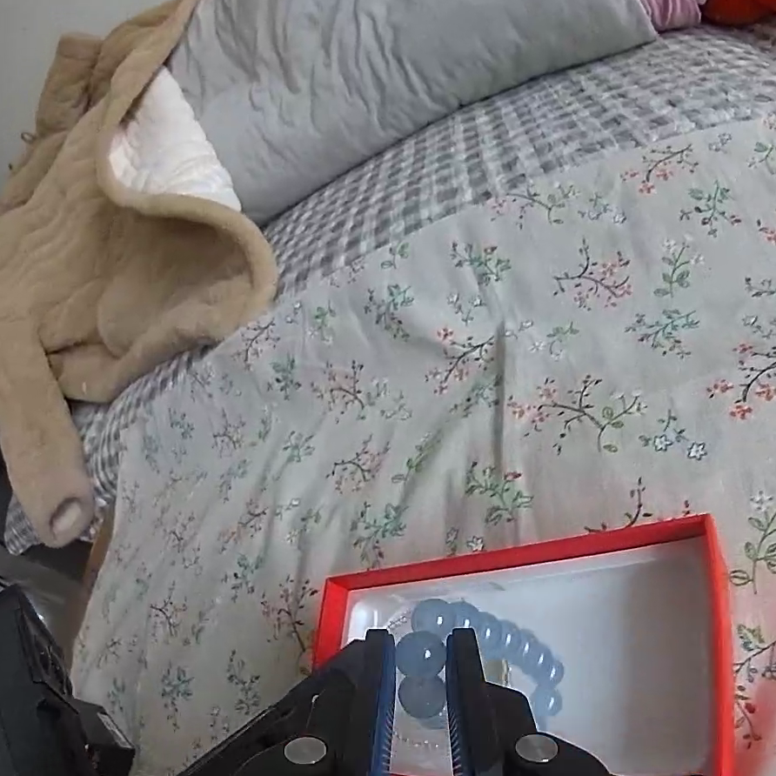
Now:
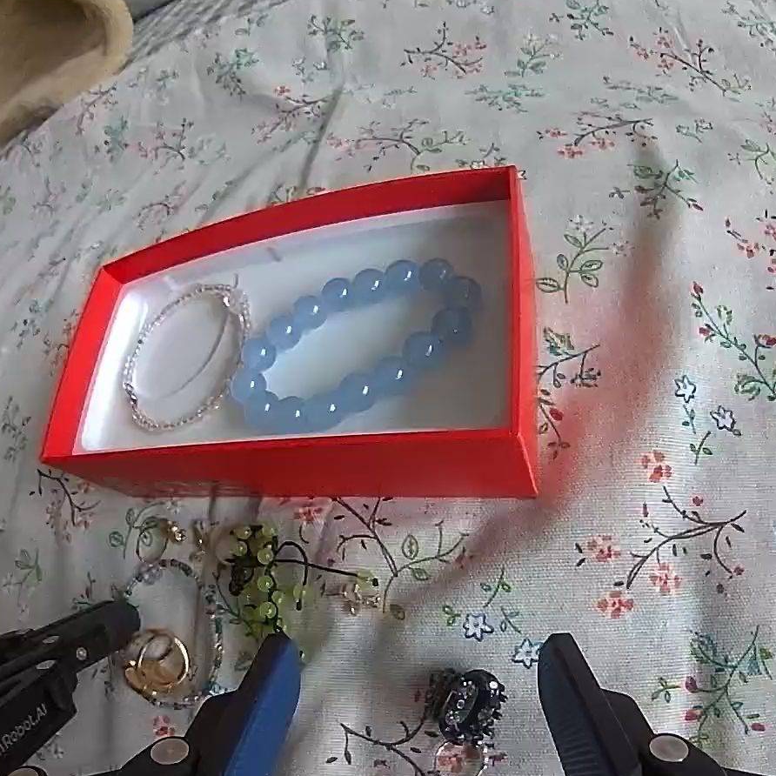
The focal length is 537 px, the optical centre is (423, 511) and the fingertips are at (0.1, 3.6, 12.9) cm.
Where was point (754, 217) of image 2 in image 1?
out of view
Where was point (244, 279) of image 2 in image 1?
[470, 603]
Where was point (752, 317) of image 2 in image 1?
out of view
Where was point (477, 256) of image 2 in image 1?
[680, 600]
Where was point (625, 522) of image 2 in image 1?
out of view
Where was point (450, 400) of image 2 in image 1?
[664, 731]
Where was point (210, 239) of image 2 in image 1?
[433, 568]
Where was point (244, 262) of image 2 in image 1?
[468, 589]
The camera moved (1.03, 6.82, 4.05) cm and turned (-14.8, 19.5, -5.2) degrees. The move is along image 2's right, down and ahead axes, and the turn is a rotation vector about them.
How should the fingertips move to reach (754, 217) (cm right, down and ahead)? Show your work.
Match in image 1: out of view, so can't triangulate
Depth by eye ≈ 17.4 cm
Right of the camera ≈ 14.4 cm
Down from the camera ≈ -12.7 cm
From the fingertips = (right, down, depth) - fingertips = (14.4, -12.7, 17.4) - (0.1, 3.6, 12.9) = (14.3, -16.3, 4.5) cm
Would the fingertips close on that exact spot? no
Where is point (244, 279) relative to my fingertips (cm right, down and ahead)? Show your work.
Match in image 1: (470, 603)
Lens distortion: too large to triangulate
Depth by eye ≈ 18.2 cm
Right of the camera ≈ -6.8 cm
Down from the camera ≈ -8.8 cm
From the fingertips = (right, down, depth) - fingertips = (-6.8, -8.8, 18.2) - (0.1, 3.6, 12.9) = (-6.9, -12.4, 5.3) cm
Would the fingertips close on that exact spot? no
